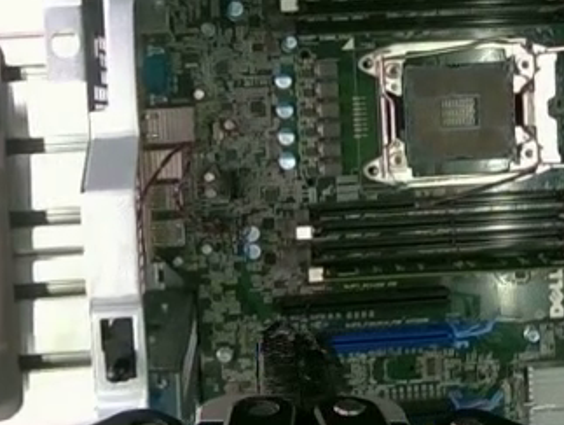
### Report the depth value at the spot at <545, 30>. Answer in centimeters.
approximately 35.6 cm

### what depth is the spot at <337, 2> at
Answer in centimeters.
approximately 34.7 cm

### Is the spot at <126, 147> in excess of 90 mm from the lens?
yes

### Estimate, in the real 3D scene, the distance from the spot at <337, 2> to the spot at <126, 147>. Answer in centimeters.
approximately 17.5 cm

